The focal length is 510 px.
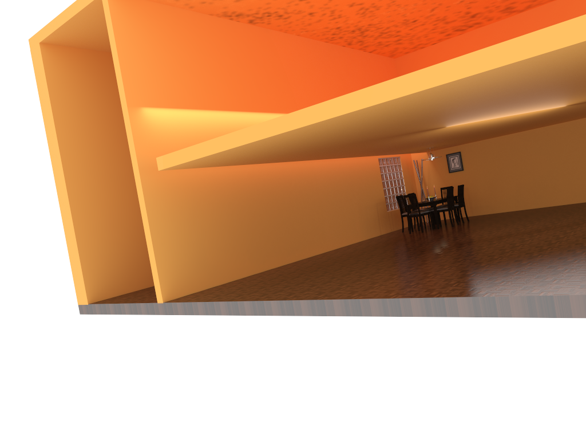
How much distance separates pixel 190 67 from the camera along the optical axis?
301 inches

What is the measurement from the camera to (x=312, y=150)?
7298 millimetres

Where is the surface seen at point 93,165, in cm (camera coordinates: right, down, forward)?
(-332, -90, 844)

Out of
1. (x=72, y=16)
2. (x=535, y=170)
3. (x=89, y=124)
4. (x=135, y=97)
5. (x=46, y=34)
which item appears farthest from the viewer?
(x=535, y=170)

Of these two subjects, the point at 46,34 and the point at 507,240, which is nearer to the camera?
the point at 507,240

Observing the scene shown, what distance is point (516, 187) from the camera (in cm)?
1137

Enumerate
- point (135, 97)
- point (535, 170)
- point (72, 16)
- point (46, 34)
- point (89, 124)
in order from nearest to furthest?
point (135, 97) < point (72, 16) < point (46, 34) < point (89, 124) < point (535, 170)

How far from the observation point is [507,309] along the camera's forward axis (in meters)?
3.93

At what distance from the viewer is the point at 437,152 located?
1242cm

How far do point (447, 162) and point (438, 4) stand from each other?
4.01m

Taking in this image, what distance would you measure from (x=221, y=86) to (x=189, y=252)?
2.76 metres

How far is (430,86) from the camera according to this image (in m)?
4.08

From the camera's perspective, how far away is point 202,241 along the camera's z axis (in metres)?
7.44

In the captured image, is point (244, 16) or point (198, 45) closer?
point (198, 45)

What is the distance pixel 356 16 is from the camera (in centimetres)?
930

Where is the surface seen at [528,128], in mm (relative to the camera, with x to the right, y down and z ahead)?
(4822, -1881, 10391)

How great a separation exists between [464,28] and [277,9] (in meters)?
5.08

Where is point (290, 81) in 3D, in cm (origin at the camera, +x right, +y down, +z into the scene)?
(-4, -258, 947)

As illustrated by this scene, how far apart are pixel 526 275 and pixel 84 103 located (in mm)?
7217

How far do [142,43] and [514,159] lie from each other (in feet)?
27.3

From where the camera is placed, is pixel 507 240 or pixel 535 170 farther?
pixel 535 170

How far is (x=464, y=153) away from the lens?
12.0 meters

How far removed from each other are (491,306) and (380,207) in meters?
7.50
